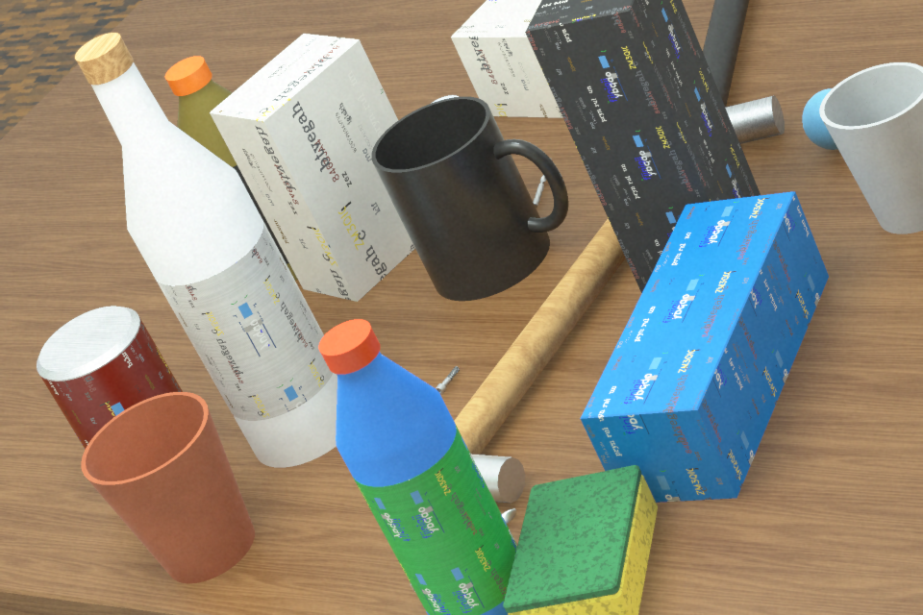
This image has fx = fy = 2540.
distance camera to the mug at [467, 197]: 1.7 metres
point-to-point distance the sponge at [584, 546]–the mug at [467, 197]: 0.3 metres
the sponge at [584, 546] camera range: 1.4 metres
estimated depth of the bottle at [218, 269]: 1.5 metres
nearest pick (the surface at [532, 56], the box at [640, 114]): the box at [640, 114]
